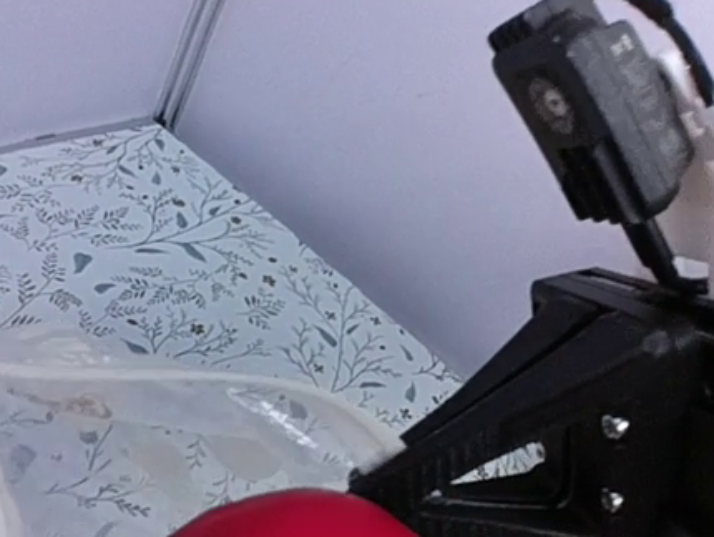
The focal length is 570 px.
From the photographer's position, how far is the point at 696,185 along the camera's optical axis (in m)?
0.123

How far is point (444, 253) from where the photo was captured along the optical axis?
0.692m

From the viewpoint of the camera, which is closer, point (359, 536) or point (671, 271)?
point (359, 536)

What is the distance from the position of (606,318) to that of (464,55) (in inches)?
21.42

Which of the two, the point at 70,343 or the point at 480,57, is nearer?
the point at 70,343

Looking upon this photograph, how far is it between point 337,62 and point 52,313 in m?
0.455

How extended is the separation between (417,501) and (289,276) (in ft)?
1.757

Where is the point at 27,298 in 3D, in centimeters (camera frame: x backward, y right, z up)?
(-44.0, -28.9, -2.5)

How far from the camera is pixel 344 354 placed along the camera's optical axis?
0.593 meters

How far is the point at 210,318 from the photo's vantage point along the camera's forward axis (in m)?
0.538

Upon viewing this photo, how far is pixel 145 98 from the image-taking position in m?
0.773

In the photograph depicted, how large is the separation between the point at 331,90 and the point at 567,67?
624mm

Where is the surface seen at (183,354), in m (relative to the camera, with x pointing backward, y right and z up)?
(-0.486, -0.155, -0.077)

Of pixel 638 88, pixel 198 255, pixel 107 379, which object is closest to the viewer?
pixel 638 88

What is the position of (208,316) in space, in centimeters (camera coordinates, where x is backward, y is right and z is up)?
(-53.7, -14.5, -4.7)

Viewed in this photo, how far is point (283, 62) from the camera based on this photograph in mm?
721

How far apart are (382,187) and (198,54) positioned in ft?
1.126

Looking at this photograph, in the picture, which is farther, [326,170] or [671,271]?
[326,170]

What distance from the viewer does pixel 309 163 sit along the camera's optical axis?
745 mm

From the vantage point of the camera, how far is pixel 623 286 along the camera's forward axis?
0.153m

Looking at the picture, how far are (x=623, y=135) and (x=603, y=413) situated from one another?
0.062m

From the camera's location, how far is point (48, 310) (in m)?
0.445

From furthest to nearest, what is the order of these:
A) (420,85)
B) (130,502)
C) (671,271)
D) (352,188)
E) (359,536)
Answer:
(352,188)
(420,85)
(130,502)
(671,271)
(359,536)
